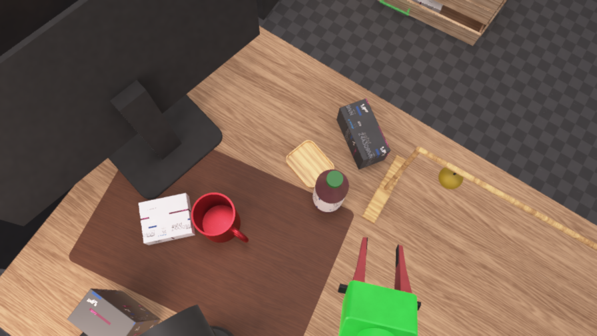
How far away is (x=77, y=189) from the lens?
39.67 inches

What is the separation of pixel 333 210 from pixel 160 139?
380mm

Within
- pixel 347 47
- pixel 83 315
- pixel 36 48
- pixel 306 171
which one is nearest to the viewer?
pixel 36 48

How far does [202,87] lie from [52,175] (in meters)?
0.395

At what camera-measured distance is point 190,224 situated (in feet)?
3.136

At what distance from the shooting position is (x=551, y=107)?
202.3 centimetres

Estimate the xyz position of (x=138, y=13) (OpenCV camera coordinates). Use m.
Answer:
(-0.226, -0.218, 0.662)

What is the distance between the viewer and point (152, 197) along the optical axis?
99.6cm

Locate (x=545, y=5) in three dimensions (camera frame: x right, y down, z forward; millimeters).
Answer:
(1137, -750, 2163)

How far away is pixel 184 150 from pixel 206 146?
4.7 centimetres

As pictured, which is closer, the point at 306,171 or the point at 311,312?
the point at 311,312

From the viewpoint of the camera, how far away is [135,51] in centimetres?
72.1

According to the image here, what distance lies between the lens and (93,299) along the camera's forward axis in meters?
0.794

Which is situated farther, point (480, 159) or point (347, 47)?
point (347, 47)

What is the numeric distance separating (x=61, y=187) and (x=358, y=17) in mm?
1618

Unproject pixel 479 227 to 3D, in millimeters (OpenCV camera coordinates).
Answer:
(386, 126, 1003)

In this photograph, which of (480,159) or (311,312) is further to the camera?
(480,159)

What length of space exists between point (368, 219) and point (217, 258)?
32.6 centimetres

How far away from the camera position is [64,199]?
1.001 m

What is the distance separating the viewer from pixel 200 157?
3.353ft

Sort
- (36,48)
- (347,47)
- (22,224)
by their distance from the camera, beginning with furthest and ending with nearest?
1. (347,47)
2. (22,224)
3. (36,48)

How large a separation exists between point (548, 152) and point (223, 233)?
161.3 centimetres

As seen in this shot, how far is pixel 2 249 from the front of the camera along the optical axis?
4.140 ft
